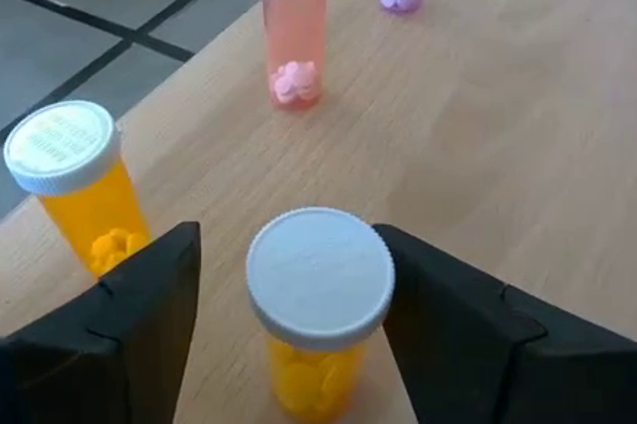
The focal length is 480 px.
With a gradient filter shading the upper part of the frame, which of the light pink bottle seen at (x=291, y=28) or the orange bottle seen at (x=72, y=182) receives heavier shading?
the light pink bottle
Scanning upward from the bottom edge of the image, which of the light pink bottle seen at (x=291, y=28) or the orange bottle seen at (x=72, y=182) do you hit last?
the light pink bottle
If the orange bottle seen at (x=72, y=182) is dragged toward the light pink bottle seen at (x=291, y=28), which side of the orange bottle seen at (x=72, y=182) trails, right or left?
left
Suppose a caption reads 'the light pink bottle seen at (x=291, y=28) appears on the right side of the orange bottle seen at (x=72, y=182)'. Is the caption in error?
no
